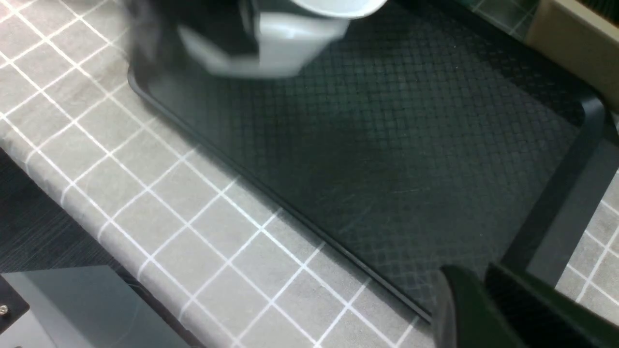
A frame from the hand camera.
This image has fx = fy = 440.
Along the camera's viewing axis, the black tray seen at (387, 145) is 41 centimetres out.
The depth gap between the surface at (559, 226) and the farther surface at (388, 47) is 8 centimetres.
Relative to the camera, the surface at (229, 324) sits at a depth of 34 centimetres.
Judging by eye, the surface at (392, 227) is 38 centimetres from the camera.
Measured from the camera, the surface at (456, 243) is 38 centimetres away.
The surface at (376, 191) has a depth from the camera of 39 centimetres.
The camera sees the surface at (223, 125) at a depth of 40 centimetres.
